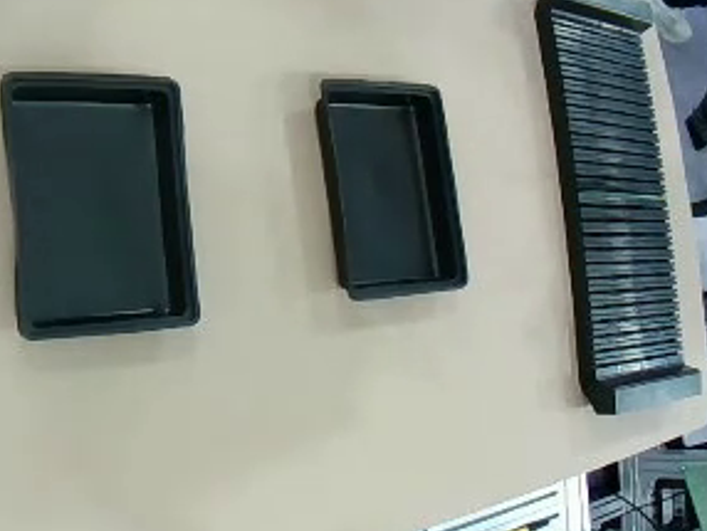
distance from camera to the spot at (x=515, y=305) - 900 mm.
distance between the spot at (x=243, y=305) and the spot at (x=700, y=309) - 681 mm.
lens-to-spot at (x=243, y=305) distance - 708 mm.
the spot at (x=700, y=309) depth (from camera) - 1115 mm.
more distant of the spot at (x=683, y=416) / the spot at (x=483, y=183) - The spot at (x=683, y=416).
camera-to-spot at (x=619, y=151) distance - 1005 mm.
